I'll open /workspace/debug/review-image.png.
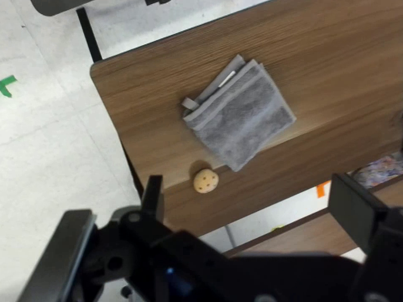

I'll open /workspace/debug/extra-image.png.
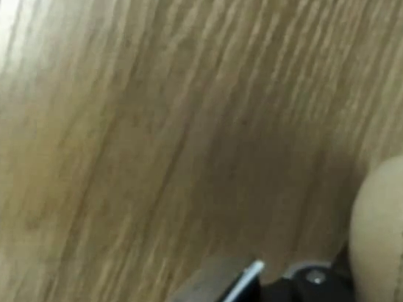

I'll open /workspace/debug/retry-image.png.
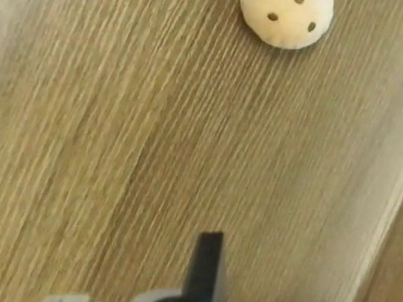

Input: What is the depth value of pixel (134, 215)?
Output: 34.3 cm
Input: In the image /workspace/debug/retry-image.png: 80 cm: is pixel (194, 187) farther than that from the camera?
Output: no
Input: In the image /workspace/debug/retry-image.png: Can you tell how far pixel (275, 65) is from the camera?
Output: 34.8 cm
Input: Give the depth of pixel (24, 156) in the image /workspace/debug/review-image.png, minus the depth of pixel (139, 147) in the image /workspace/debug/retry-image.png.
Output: 85.2 cm
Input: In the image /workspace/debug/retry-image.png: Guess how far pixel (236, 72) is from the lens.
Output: 34.4 cm
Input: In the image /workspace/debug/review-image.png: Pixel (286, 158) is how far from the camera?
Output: 69.5 cm
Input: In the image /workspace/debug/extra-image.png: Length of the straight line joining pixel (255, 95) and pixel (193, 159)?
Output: 2.7 cm
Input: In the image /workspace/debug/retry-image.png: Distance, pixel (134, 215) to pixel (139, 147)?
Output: 4.0 cm
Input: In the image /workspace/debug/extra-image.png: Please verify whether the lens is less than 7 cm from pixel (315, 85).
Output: no
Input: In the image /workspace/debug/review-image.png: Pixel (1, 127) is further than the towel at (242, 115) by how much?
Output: 51.4 cm
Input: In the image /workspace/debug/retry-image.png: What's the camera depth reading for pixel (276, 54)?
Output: 34.8 cm
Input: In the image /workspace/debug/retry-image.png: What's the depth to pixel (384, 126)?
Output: 36.9 cm
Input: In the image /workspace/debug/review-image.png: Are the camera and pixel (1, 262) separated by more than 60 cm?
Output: yes
